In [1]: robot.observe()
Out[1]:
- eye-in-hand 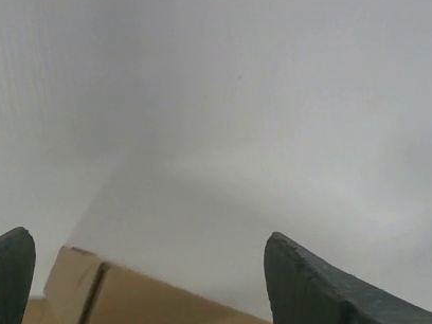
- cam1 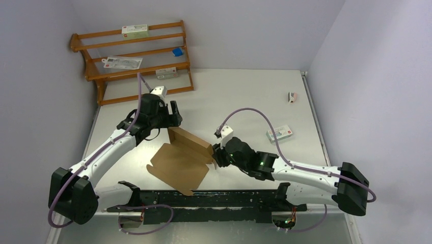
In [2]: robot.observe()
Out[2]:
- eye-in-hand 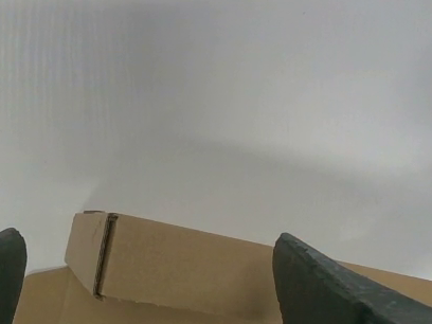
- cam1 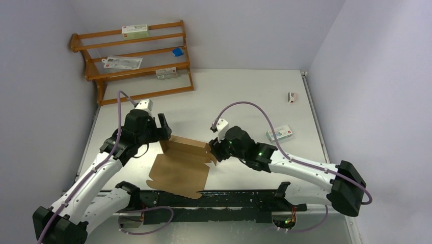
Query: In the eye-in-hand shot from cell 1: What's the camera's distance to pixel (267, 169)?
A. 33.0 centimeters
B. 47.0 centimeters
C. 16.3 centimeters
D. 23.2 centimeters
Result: A. 33.0 centimeters
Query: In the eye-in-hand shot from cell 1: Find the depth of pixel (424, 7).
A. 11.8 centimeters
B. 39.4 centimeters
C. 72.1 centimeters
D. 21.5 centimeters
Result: B. 39.4 centimeters
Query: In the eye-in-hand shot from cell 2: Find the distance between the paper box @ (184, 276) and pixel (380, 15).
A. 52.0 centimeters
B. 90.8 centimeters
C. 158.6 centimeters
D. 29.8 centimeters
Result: D. 29.8 centimeters
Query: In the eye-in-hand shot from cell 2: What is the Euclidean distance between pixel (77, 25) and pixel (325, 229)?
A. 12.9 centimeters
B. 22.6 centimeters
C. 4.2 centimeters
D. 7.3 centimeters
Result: B. 22.6 centimeters
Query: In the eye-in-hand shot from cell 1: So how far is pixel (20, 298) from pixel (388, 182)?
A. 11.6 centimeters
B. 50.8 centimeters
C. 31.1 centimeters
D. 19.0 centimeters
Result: C. 31.1 centimeters
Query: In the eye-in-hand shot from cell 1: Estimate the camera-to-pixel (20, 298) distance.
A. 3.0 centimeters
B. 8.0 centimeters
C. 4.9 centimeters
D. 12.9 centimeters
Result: D. 12.9 centimeters
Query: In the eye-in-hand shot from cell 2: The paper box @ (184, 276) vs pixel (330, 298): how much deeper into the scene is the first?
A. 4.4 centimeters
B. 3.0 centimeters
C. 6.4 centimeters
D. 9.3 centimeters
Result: C. 6.4 centimeters
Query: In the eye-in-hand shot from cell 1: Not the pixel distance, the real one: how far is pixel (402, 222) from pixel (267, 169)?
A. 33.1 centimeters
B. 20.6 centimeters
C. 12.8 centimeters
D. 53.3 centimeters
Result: C. 12.8 centimeters
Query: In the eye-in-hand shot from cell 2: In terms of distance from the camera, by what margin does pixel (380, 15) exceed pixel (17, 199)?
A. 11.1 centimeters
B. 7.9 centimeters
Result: A. 11.1 centimeters
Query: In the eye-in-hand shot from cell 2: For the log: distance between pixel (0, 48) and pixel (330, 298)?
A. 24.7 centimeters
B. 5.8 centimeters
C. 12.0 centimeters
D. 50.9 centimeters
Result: A. 24.7 centimeters
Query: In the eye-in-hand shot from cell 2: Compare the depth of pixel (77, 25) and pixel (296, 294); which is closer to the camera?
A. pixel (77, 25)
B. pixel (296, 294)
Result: B. pixel (296, 294)
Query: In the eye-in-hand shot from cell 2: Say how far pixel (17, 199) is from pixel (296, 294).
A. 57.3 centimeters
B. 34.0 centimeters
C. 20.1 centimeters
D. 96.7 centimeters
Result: C. 20.1 centimeters
